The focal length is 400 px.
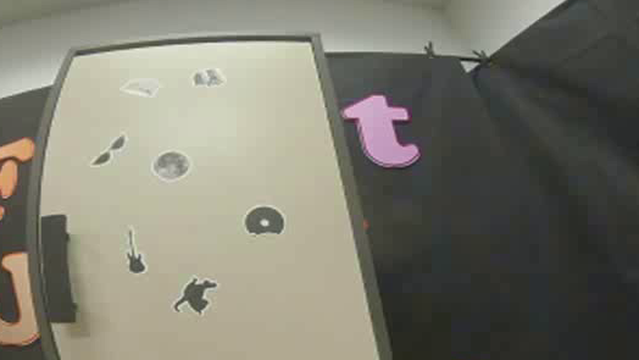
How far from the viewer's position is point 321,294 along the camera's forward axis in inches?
17.65

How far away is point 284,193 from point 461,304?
0.955m

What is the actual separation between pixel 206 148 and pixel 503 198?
1.067 meters

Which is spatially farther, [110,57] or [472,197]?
[472,197]

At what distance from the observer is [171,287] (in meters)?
0.413

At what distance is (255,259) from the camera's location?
44.7 cm

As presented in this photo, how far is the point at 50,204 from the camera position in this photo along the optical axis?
1.325 feet

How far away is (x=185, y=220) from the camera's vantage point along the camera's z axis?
44.5cm

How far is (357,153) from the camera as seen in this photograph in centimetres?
128.2

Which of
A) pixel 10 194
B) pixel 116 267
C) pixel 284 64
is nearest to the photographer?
pixel 116 267

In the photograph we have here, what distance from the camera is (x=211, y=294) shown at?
42.1cm

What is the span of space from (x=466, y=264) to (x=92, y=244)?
1.110 m

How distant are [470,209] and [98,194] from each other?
3.659 feet

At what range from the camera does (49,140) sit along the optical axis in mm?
432

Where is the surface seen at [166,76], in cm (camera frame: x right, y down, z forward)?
(-21.0, -17.0, 50.9)

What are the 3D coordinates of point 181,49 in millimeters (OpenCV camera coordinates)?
(-200, -223, 531)

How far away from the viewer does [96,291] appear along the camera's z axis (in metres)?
0.389

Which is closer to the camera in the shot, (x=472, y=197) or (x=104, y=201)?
(x=104, y=201)

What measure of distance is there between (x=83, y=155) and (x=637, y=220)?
3.792 feet

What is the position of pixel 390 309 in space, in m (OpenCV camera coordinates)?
(0.222, 0.458, 1.167)

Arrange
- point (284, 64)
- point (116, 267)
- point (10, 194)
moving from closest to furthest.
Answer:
point (116, 267), point (284, 64), point (10, 194)

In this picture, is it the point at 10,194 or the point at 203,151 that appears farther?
the point at 10,194

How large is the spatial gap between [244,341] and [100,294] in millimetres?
179
